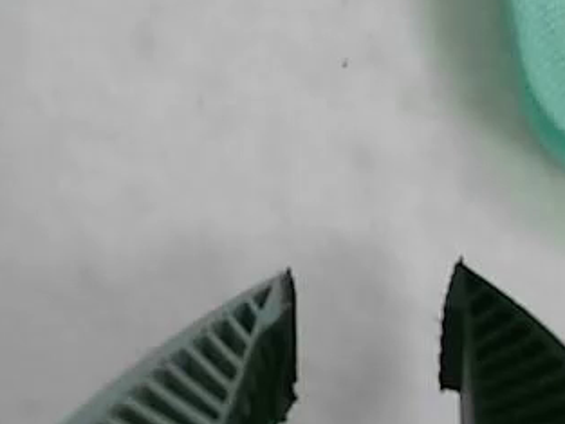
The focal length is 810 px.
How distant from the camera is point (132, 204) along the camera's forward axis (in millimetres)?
190

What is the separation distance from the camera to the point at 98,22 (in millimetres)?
193

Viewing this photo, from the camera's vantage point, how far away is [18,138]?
19.4 cm

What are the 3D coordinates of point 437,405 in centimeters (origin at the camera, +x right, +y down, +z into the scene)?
(3.4, 4.3, 18.2)

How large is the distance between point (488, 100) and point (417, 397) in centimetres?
6.9

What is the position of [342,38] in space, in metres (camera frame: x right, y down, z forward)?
(0.014, -0.040, 0.187)

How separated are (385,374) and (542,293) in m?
0.039

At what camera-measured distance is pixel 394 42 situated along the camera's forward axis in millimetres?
186

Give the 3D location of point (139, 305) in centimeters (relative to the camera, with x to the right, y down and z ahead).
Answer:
(-3.2, 2.1, 18.8)

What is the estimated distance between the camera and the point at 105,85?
192 mm

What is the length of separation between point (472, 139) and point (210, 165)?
0.061 m

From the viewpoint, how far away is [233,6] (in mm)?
190

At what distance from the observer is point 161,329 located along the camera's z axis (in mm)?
187

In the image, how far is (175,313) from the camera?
0.187 metres

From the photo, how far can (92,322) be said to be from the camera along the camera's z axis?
18.9cm

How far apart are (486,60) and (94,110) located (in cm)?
9.2

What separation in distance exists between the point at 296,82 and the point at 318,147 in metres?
0.016

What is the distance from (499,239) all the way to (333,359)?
0.046 m
